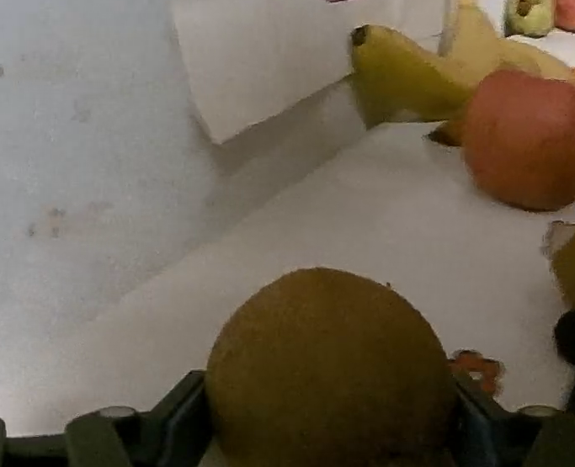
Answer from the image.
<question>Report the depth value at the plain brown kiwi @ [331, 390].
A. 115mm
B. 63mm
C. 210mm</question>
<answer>A</answer>
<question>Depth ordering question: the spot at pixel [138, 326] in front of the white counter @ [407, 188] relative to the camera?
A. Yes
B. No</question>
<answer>A</answer>
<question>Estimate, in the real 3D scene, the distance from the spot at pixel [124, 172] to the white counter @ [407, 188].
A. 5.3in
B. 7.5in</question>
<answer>A</answer>
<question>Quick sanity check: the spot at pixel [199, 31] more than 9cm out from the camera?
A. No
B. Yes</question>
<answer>B</answer>
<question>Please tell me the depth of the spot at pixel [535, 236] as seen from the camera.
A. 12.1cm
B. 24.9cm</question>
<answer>B</answer>
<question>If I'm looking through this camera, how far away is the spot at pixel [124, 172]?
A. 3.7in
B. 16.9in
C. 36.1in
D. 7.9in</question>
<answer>D</answer>
